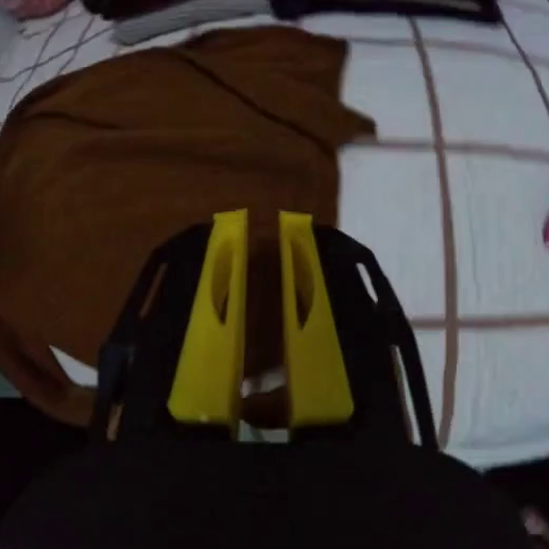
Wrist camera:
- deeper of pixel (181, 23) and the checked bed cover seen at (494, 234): Pixel (181, 23)
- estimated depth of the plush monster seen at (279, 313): No plush monster in view
